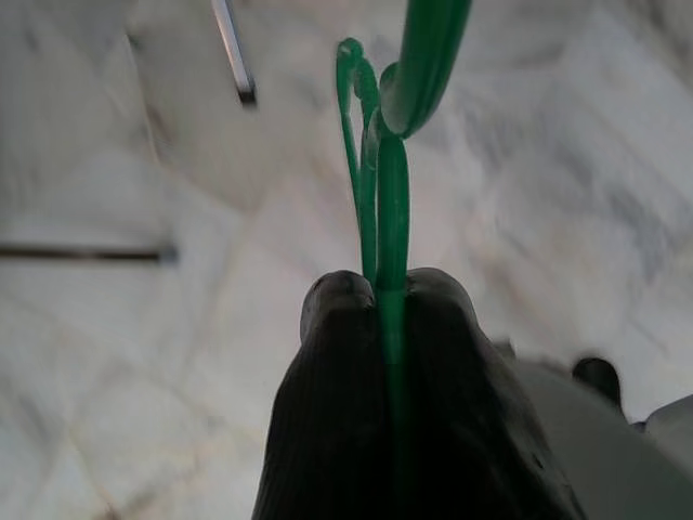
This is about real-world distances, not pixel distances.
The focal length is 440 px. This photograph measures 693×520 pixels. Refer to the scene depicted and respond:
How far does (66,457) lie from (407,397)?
803mm

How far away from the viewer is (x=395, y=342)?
0.07m

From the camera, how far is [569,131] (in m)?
0.65

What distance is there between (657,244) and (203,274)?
683 mm

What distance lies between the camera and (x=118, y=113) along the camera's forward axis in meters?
0.71

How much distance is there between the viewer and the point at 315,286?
0.09 meters

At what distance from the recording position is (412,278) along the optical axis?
0.08 m

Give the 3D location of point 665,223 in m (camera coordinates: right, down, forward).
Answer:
(0.470, -0.050, 0.650)

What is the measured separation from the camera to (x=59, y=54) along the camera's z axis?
2.496 ft

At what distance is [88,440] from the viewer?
2.189 feet

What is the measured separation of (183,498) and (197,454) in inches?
2.88

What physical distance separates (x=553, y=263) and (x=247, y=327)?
1.538 ft

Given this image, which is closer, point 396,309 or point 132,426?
point 396,309

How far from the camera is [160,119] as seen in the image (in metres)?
0.68

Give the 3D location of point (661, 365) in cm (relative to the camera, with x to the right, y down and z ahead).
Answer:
(46.3, 16.1, 65.0)

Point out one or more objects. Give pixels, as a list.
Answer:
- green hanger (381,152)

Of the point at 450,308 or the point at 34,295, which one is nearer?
the point at 450,308
